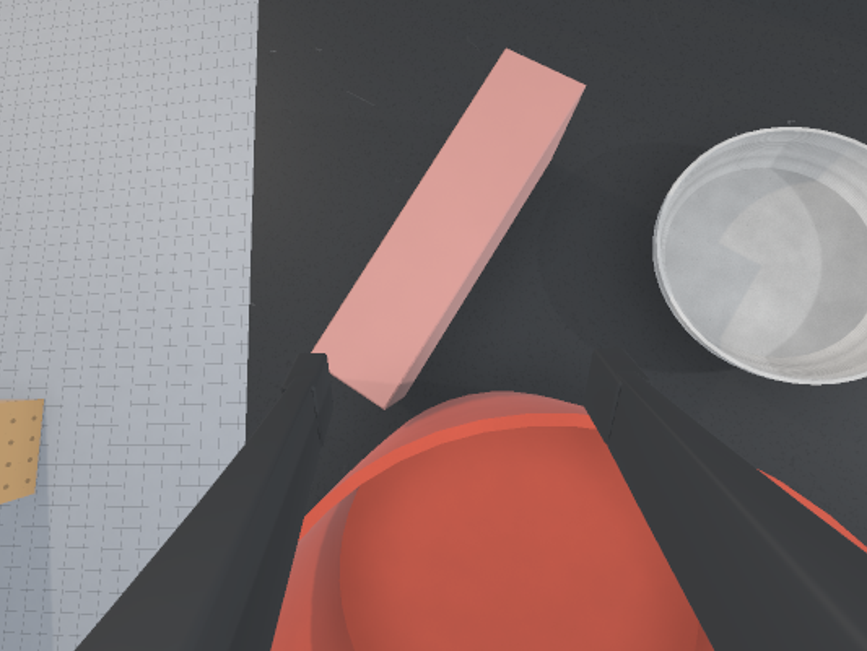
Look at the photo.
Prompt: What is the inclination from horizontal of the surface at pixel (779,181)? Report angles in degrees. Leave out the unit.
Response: 0

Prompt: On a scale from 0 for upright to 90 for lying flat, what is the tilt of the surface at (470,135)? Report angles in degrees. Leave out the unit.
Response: 90

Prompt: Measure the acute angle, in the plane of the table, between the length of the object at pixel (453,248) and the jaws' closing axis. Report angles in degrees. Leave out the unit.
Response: 57

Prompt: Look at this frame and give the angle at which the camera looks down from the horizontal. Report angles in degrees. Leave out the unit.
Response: 84

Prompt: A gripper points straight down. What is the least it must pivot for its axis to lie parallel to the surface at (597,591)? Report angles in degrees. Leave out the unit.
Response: 90

